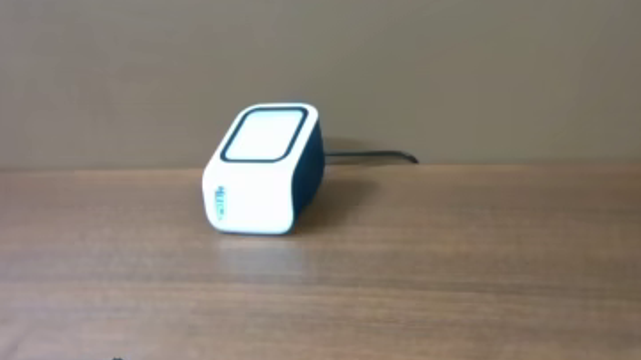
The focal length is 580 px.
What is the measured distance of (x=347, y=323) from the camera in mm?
406

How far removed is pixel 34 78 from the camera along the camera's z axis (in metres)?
0.74

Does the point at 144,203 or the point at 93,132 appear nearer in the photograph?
the point at 144,203

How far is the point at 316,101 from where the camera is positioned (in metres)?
0.64

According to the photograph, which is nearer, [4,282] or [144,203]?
[4,282]

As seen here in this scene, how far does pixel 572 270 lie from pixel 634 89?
0.23 m

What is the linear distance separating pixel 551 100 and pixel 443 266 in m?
0.23

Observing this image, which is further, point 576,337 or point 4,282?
point 4,282

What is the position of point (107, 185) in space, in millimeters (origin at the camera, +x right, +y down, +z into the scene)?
(-245, 6, 723)

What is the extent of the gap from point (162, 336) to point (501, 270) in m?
0.25

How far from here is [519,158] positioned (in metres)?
0.60

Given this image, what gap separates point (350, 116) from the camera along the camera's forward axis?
640 mm

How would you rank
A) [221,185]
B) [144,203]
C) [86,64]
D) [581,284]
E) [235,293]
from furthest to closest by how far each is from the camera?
[86,64]
[144,203]
[221,185]
[235,293]
[581,284]

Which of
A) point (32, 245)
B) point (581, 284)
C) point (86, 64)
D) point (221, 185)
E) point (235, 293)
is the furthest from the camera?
point (86, 64)

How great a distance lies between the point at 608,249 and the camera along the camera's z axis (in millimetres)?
426

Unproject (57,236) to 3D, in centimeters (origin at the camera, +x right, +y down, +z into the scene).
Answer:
(-25.6, 5.7, 61.7)

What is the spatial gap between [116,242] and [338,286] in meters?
0.25

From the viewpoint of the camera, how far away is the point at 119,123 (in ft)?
2.42

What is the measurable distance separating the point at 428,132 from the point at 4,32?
19.78 inches

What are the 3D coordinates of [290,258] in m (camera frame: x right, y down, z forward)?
(-0.023, 0.067, 0.501)

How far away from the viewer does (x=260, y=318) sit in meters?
0.43

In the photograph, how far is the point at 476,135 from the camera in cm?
60.4

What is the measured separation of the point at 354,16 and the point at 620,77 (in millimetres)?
273
